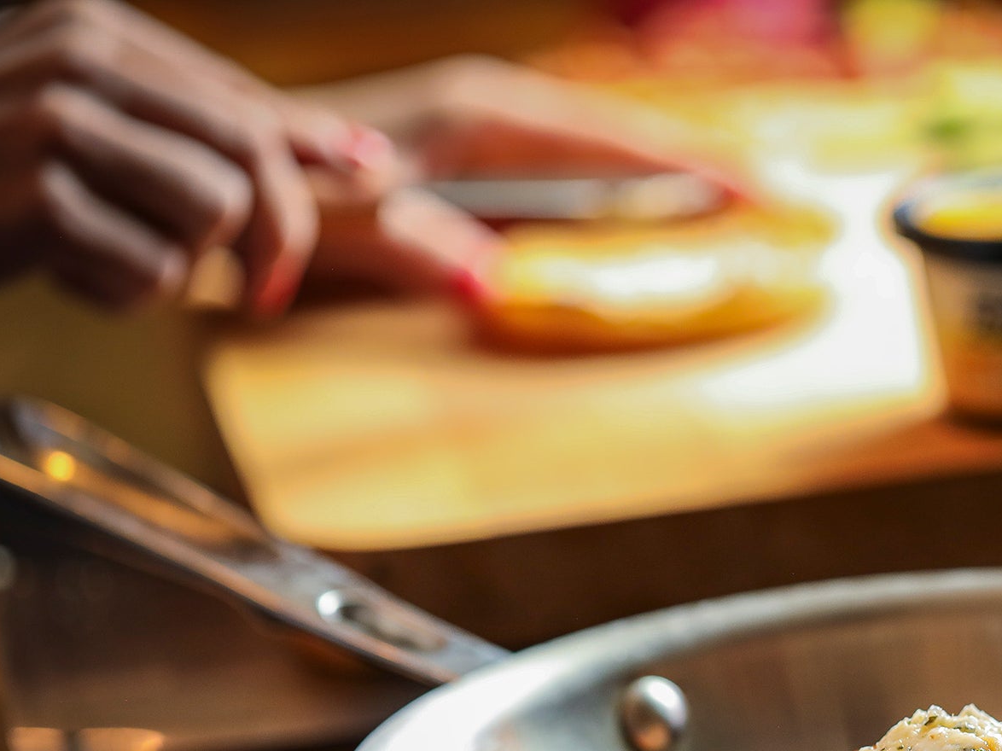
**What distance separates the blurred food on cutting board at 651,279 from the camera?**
About 81.1cm from the camera.

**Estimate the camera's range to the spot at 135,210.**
The spot at 135,210 sits about 71.9cm away.

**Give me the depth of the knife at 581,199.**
Its depth is about 90.4cm.

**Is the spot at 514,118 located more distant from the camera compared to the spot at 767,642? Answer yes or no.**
Yes.

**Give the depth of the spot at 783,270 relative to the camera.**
Around 79.9cm.

